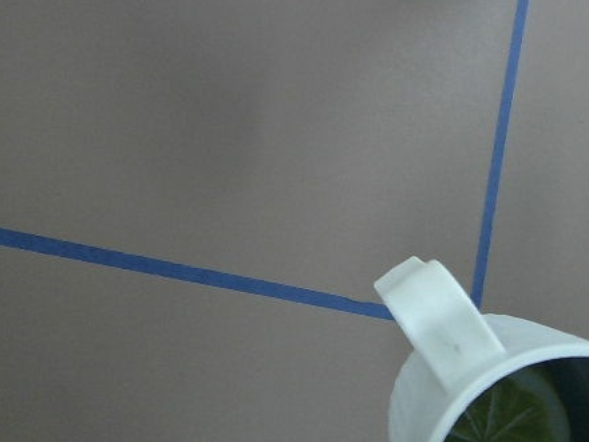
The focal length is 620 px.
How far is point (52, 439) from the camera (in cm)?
37.3
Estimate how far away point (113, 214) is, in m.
0.40
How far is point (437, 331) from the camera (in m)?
0.18
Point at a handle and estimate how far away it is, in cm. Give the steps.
Position in the image: (431, 307)
Edge pixels: (401, 264), (473, 368)
Apparent size = sqrt((473 - 401)^2 + (368 - 264)^2) = 126 px
True size ≈ 3.9 cm
Depth = focal length * true size / apparent size = 620 * 3.9 / 126 = 19.2 cm
